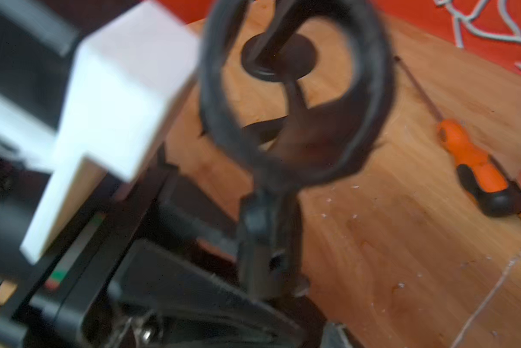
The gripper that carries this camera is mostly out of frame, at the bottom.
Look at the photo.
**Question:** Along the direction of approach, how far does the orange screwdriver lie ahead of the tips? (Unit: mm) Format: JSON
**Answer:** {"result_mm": 149}

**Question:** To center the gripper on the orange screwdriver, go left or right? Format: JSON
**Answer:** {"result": "right"}

